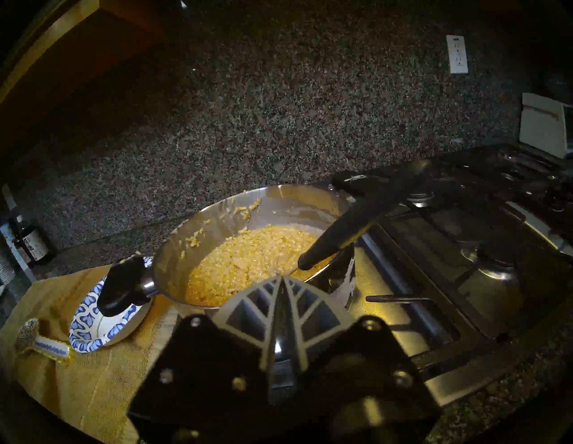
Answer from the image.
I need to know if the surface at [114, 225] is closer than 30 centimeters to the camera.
No.
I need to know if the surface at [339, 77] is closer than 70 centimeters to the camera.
Yes.
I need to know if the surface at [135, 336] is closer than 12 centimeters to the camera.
No.
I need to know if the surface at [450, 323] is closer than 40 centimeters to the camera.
Yes.
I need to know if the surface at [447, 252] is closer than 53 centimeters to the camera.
Yes.
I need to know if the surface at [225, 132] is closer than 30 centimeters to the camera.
No.
